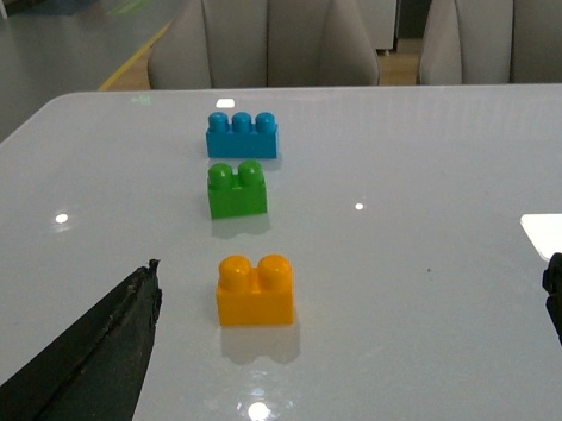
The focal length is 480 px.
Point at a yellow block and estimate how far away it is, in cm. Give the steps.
Location: (255, 289)
Edge pixels: (217, 291), (293, 291)
Size in pixels = 293 - 217 = 76 px
Real size ~ 6.2 cm
Depth = focal length * real size / size in pixels = 480 * 6.2 / 76 = 39.2 cm
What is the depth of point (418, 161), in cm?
64.4
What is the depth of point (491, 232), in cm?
50.7
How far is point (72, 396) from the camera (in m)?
0.068
